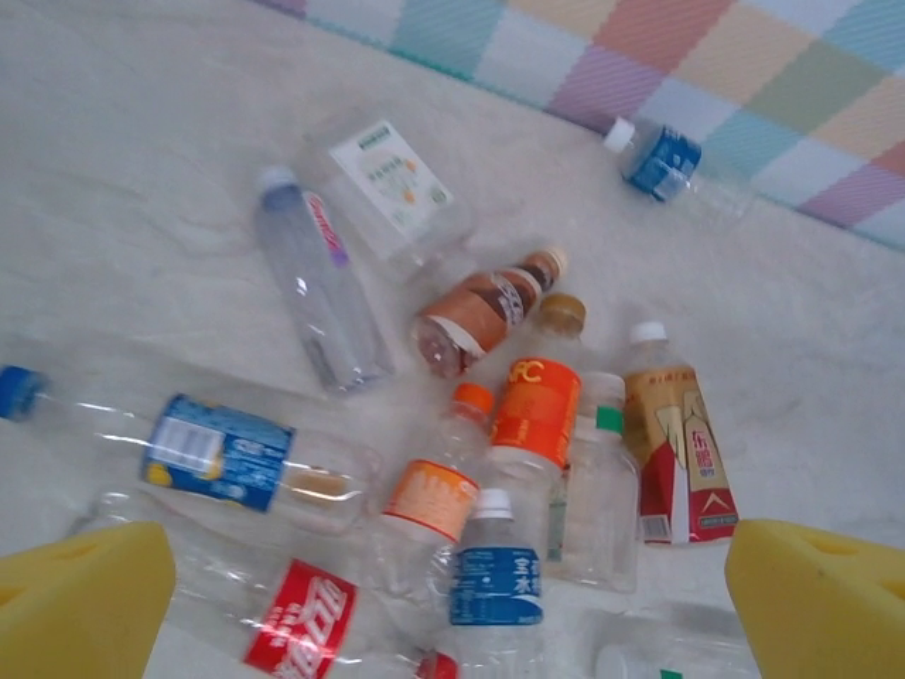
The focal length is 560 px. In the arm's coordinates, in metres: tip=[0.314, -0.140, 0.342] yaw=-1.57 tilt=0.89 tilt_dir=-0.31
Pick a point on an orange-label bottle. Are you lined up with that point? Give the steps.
Orange-label bottle: at (434, 495)
Spot straight below the gripper: (284, 561)
Error right in the picture: about 0.089 m
Error up in the picture: about 0.040 m
Picture right, in the arm's axes = (cos(yaw), sin(yaw)) = (cos(-1.57), sin(-1.57)) = (0.001, -1.000)
Picture up, in the arm's axes = (-sin(yaw), cos(yaw)) = (1.000, 0.001)
Move = error right * picture right + error up * picture up = 0.089 * (0.001, -1.000) + 0.040 * (1.000, 0.001) = (0.040, -0.089) m
New position = tip + move = (0.314, -0.140) + (0.040, -0.089) = (0.354, -0.229) m
Length of the move = sqrt(0.040^2 + (-0.089)^2) = 0.098 m
Lined up (within 0.02 m)? 0.098 >= 0.02, so no
